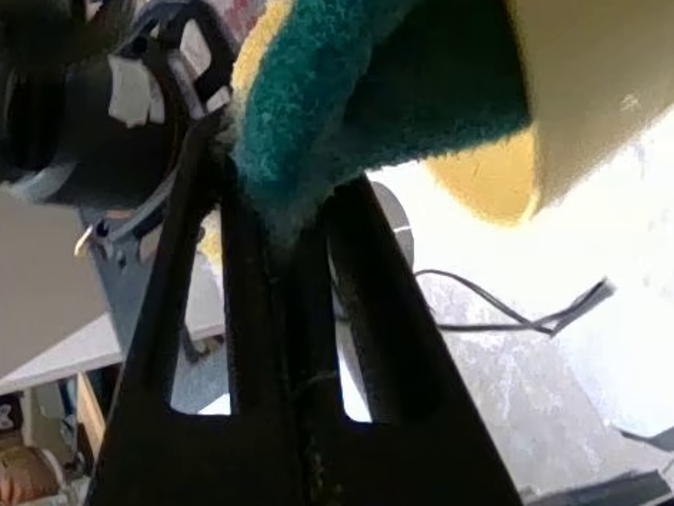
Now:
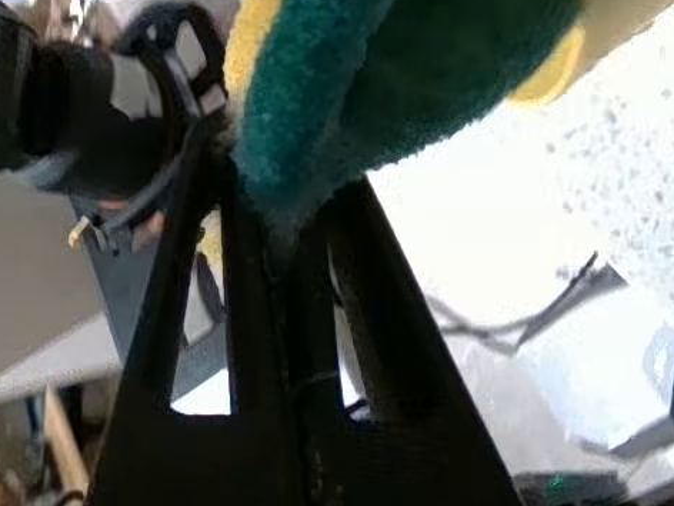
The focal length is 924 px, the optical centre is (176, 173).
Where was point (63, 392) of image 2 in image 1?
[95, 375]
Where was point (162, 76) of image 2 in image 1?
[164, 79]
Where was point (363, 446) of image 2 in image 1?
on the gripper
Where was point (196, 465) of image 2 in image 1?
on the gripper
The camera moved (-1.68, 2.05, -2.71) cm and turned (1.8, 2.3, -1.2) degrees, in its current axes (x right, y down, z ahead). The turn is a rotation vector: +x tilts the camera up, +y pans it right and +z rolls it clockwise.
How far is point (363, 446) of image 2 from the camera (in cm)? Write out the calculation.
Same point in image 1: it moves with the camera, so can't triangulate
Estimated depth: about 8.2 cm
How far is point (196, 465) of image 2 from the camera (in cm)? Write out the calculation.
Same point in image 1: it moves with the camera, so can't triangulate
Estimated depth: about 7.9 cm
